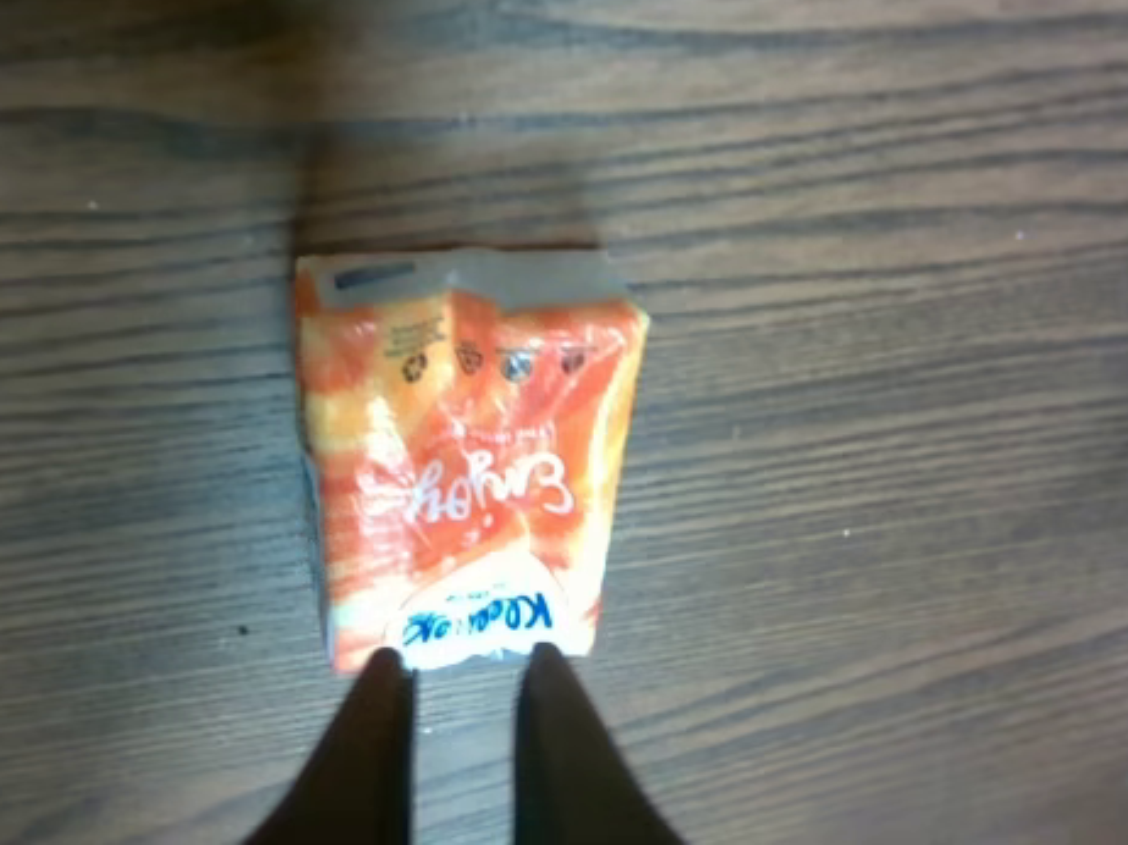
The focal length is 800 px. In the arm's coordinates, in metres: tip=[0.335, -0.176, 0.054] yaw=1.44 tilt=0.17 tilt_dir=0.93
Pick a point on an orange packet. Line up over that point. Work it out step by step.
Orange packet: pixel (470, 345)
Spot straight below the gripper: (416, 506)
Offset right in the image ≈ 0.009 m
Offset up in the image ≈ 0.025 m
Image right, in the arm's axes = (cos(yaw), sin(yaw)) = (cos(1.44), sin(1.44)) = (0.130, 0.991)
Image up, in the arm's axes = (-sin(yaw), cos(yaw)) = (-0.991, 0.130)
Move = offset right * image right + offset up * image up = 0.009 * (0.130, 0.991) + 0.025 * (-0.991, 0.130) = (-0.024, 0.012) m
Target = tip + move = (0.335, -0.176) + (-0.024, 0.012) = (0.311, -0.164) m
Distance to move = sqrt((-0.024)^2 + 0.012^2) = 0.027 m
Lined up before moving (within 0.02 m)? 0.027 >= 0.02, so no
